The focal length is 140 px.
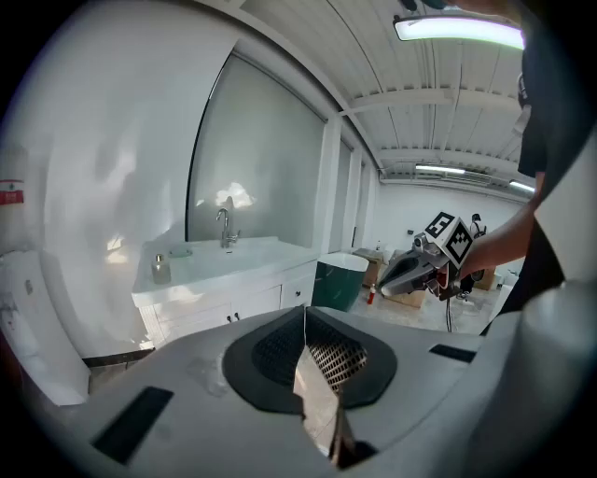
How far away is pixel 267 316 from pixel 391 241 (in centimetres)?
476.9

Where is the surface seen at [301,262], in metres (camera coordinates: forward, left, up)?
(0.827, -0.006, -0.141)

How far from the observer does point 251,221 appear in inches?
46.36

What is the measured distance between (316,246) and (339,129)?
174.1cm

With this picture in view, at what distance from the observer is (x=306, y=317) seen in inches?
3.95

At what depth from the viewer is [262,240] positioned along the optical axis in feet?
3.684

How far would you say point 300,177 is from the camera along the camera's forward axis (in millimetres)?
1556

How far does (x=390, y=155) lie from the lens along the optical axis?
259.4 cm

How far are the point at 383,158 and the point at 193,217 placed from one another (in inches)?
144.82

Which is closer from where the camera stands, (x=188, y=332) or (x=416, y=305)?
(x=188, y=332)

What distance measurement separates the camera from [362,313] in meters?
1.484

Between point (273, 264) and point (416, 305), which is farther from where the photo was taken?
point (416, 305)

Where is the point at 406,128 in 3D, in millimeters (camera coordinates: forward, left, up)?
(1707, -1822, 1918)

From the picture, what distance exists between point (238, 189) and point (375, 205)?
397.1 centimetres

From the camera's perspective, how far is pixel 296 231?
166.4 cm

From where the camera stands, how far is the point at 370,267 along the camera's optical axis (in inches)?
81.57

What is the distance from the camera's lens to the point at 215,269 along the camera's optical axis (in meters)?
0.524

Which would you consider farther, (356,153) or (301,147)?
(356,153)

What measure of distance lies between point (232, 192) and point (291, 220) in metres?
0.724

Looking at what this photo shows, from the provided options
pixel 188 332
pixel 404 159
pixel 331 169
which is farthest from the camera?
pixel 404 159

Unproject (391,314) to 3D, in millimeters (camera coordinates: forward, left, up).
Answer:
(1445, -1120, -929)

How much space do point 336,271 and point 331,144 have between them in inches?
65.30

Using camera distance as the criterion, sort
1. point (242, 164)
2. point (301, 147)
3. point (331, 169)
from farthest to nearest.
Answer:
point (331, 169) > point (301, 147) > point (242, 164)
